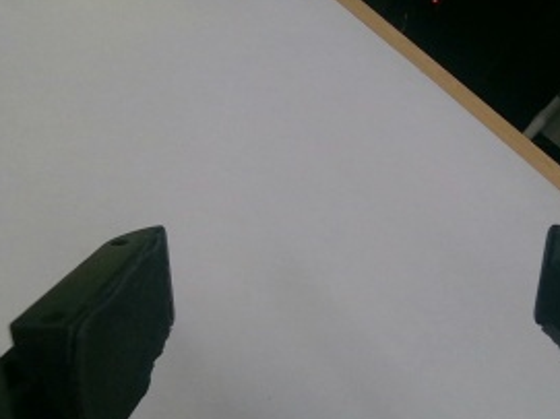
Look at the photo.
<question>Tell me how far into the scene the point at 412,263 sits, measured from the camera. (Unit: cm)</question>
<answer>25.4 centimeters</answer>
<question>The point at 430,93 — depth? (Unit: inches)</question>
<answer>16.2 inches</answer>
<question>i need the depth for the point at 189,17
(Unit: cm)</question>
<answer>34.9 centimeters</answer>
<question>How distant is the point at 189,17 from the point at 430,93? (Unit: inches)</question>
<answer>8.7 inches</answer>
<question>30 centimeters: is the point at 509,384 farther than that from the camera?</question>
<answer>No</answer>
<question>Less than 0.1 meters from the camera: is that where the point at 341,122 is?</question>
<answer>No</answer>
